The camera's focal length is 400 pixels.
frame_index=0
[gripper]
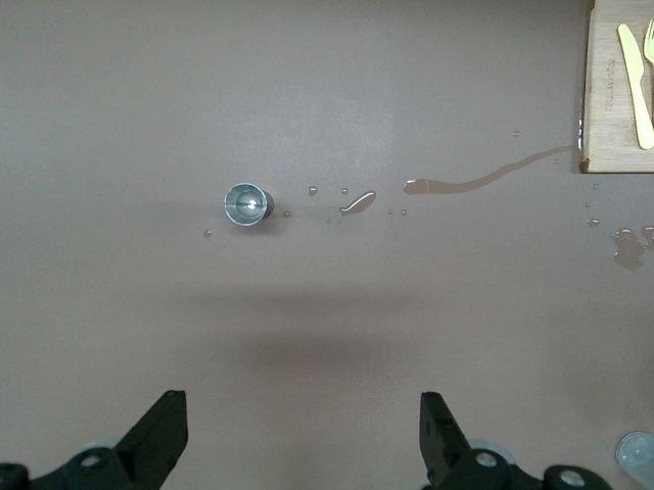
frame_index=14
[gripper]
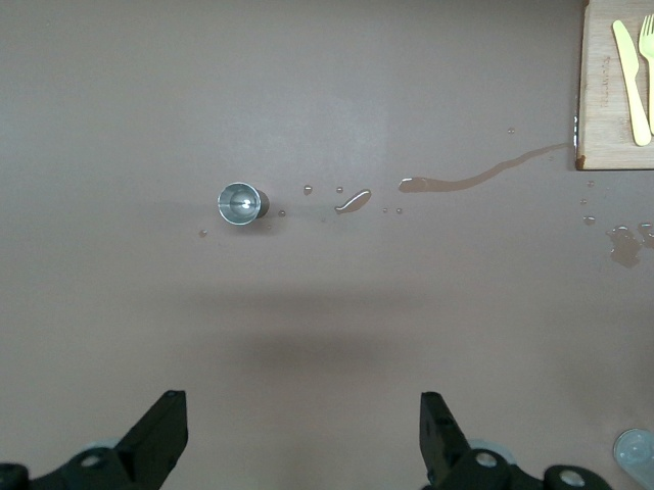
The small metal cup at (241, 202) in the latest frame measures 49 mm across.
